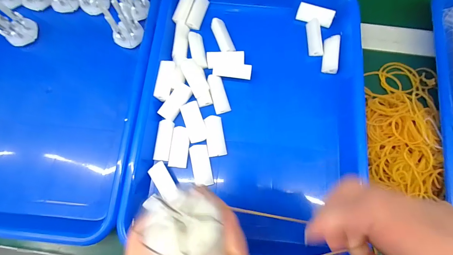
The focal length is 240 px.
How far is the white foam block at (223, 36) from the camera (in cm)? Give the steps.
Edges: (214, 17), (229, 51)
True size ≈ 4.6 cm
Size in the image = sqrt((229 - 214)^2 + (51 - 17)^2) = 37 px
Distance = focal length * true size / size in the image = 240 * 4.6 / 37 = 29.8 cm
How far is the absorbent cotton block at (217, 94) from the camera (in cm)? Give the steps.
Edges: (211, 74), (223, 113)
True size ≈ 4.9 cm
Size in the image = sqrt((223 - 211)^2 + (113 - 74)^2) = 41 px
Distance = focal length * true size / size in the image = 240 * 4.9 / 41 = 28.7 cm
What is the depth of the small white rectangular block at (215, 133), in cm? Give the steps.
Edges: (211, 115), (218, 156)
True size ≈ 4.8 cm
Size in the image = sqrt((218 - 211)^2 + (156 - 115)^2) = 42 px
Distance = focal length * true size / size in the image = 240 * 4.8 / 42 = 27.4 cm
